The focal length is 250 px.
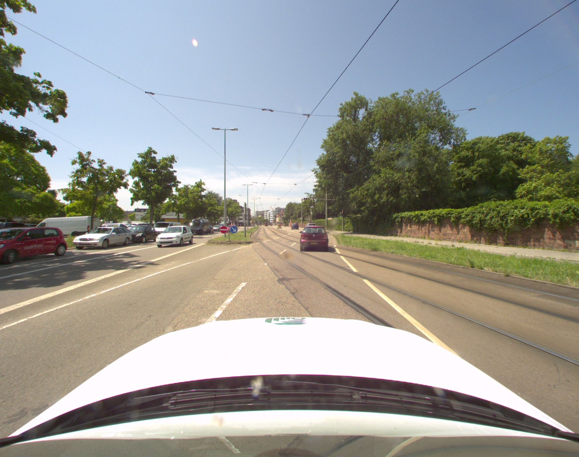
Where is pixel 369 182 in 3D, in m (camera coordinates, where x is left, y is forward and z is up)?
(-9.27, 29.49, 5.35)

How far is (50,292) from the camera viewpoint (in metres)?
5.34

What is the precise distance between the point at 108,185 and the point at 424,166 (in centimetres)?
2898

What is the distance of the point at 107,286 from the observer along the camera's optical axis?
5896 mm

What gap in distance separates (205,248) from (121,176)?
11.4 metres

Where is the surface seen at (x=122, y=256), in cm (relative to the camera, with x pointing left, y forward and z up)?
(810, 1186, -132)

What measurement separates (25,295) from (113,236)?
13591 millimetres

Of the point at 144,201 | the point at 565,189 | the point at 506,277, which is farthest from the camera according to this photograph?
the point at 565,189

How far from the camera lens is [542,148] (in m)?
48.4

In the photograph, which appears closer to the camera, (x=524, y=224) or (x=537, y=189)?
(x=524, y=224)

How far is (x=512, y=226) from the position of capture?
14.5m

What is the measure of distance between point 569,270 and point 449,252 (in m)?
4.16

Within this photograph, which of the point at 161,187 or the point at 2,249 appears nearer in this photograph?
the point at 2,249

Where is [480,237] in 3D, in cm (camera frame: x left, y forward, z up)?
(-1253, 1692, -58)

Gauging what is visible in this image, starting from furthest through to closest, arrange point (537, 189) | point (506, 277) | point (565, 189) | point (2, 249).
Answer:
point (565, 189) > point (537, 189) > point (2, 249) > point (506, 277)

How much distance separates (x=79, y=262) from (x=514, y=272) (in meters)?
15.2

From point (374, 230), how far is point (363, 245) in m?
18.0

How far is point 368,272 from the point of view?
771 centimetres

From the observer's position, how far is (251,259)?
10.7m

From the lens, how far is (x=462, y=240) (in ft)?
60.2

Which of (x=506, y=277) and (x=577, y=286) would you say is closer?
(x=577, y=286)

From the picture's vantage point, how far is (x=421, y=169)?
2831 centimetres

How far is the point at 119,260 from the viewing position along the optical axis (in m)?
10.5
